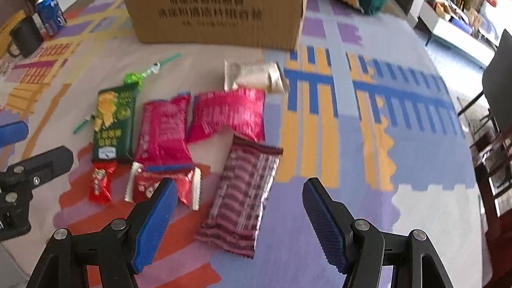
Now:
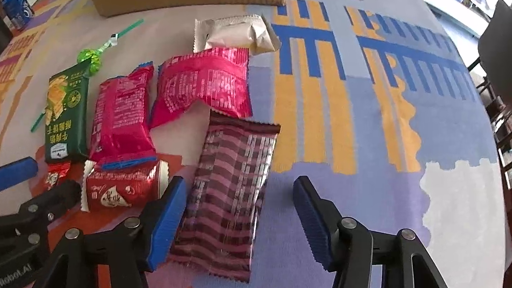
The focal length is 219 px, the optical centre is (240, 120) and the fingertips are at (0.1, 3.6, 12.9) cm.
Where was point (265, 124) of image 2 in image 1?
[272, 147]
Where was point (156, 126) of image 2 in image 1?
[192, 142]
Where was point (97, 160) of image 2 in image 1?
[143, 163]
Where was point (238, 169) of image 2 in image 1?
[251, 177]
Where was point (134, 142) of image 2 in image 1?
[176, 152]
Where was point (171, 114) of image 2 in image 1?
[206, 134]
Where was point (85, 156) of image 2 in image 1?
[131, 159]
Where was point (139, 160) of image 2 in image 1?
[178, 166]
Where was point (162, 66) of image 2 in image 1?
[199, 96]
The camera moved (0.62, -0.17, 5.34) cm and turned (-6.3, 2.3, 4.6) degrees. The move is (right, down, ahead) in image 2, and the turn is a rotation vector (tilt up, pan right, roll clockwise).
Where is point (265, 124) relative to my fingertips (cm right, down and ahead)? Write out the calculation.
Match in image 1: (272, 147)
Lens distortion: small
Without the rotation = (272, 147) rotated by (6.3, -2.3, -4.6) degrees = (264, 120)
Disparity in y = 120 − 124 = -4 px, too small to triangulate
Depth by eye ≈ 13.3 cm
Right of the camera = (x − centre x) × depth ÷ focal length = (265 − 240) × 13.3 ÷ 219 = 1.5 cm
Down from the camera = (y − centre y) × depth ÷ focal length = (124 − 120) × 13.3 ÷ 219 = 0.2 cm
Offset = (right, down, depth) − fingertips = (1.5, 0.2, 13.3) − (0.1, 3.6, 12.9) = (1.4, -3.4, 0.4) cm
If I closed now, would that point be between the fingertips? no
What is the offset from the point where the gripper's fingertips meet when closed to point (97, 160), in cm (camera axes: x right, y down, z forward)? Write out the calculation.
Match in image 1: (143, 163)
Lens distortion: too large to triangulate
Depth by eye ≈ 12.5 cm
Right of the camera ≈ -9.8 cm
Down from the camera ≈ 2.7 cm
Offset = (right, down, depth) − fingertips = (-9.8, 2.7, 12.5) − (0.1, 3.6, 12.9) = (-9.9, -0.9, -0.4) cm
If I closed now, would that point be between the fingertips? no
